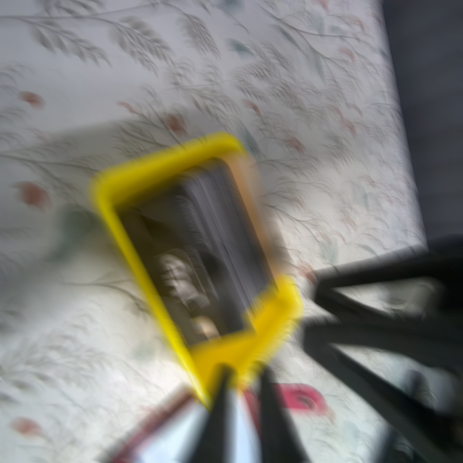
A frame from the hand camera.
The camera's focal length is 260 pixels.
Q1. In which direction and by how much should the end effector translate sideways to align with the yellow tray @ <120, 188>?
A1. Left by 5.8 centimeters.

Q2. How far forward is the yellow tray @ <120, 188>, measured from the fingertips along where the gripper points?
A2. Approx. 6.1 centimeters.

